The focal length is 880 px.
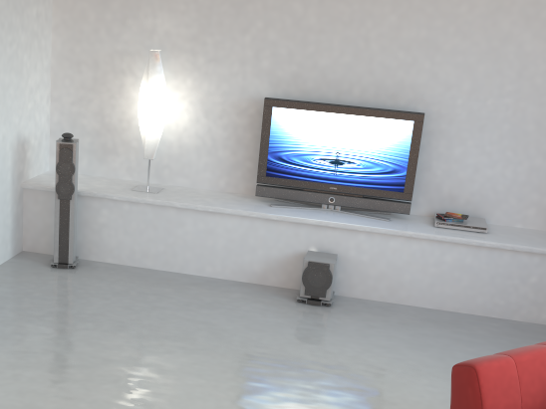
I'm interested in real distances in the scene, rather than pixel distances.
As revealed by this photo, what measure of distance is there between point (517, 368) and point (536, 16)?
377 centimetres

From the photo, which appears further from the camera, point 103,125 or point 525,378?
point 103,125

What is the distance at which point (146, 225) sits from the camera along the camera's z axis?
7.78m

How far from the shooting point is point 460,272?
24.5 feet

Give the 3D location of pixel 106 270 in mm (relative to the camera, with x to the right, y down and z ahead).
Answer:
(-1473, 578, 7702)

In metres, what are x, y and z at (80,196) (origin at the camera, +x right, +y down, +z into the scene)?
(-1.72, -0.07, 7.82)

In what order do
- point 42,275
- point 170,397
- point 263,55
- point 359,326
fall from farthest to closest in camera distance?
point 263,55 > point 42,275 > point 359,326 > point 170,397

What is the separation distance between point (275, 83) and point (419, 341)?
266 cm

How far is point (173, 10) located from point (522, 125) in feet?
10.4

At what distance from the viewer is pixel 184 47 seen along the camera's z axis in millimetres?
8003

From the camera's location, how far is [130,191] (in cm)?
789

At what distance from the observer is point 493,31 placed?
299 inches

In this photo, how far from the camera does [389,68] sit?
25.5 feet

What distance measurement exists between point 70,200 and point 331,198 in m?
2.27

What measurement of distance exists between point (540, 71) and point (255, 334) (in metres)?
3.28

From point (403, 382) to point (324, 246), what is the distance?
1857 mm

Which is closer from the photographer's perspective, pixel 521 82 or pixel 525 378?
pixel 525 378

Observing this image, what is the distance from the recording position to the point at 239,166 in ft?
26.8

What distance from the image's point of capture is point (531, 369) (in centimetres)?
478

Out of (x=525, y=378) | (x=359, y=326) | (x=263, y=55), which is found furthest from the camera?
(x=263, y=55)

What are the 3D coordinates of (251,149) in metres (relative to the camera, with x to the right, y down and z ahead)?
(-0.20, -0.49, 8.12)

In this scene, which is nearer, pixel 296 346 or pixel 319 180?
pixel 296 346

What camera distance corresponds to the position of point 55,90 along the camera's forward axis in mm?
8269
